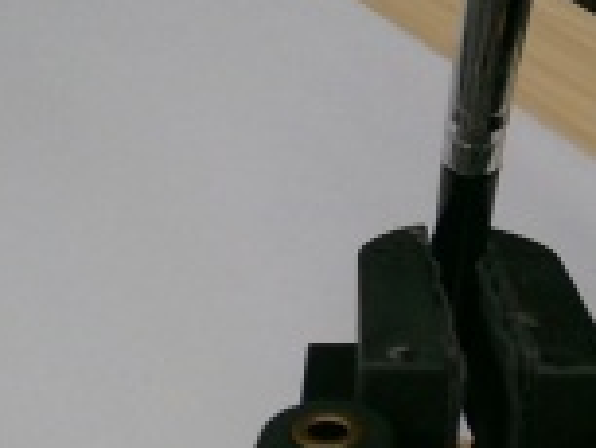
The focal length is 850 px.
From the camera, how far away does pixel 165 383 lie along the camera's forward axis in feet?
1.063

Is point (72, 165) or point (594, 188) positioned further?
point (72, 165)

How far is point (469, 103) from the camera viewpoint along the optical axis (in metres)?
0.088

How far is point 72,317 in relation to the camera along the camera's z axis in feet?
1.142

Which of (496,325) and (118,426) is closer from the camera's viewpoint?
(496,325)

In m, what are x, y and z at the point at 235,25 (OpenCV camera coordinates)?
(-0.032, -0.104, 0.448)

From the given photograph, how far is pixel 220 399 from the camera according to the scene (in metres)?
0.317

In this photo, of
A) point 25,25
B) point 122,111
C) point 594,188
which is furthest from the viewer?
point 25,25

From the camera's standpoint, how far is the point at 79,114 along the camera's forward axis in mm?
421

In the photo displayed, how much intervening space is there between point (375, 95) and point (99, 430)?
19.7 centimetres

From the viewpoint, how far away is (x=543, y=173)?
14.30 inches

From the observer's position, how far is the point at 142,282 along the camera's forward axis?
0.354 metres

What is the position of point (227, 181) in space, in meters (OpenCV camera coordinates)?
(-0.031, -0.019, 0.382)

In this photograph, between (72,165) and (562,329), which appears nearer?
(562,329)

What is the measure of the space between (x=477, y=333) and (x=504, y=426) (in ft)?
0.055

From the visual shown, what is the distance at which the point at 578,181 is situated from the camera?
358mm

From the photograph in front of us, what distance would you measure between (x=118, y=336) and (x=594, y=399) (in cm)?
28.5

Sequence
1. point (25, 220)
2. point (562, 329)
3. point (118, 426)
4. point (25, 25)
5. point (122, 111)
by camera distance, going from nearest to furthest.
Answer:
point (562, 329)
point (118, 426)
point (25, 220)
point (122, 111)
point (25, 25)

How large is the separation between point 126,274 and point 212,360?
0.190 feet

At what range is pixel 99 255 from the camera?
36.6 cm

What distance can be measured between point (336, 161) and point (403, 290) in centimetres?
29.3

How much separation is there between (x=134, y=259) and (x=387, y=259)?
0.271 metres

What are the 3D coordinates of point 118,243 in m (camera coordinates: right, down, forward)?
(-0.076, 0.008, 0.369)
